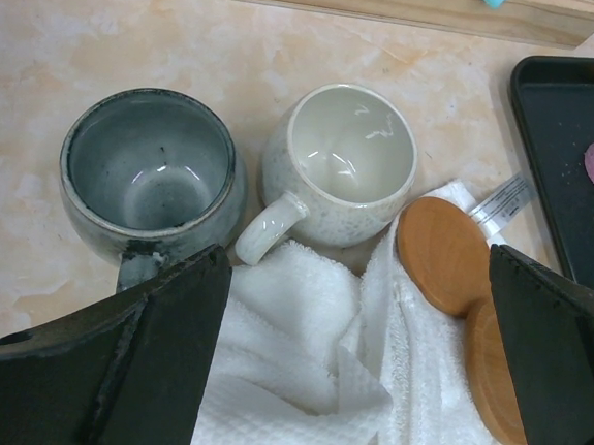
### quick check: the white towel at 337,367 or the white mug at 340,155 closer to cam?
the white towel

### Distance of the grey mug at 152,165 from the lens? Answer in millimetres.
291 millimetres

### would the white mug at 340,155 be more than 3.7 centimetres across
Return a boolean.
true

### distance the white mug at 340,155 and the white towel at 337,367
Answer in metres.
0.151 metres

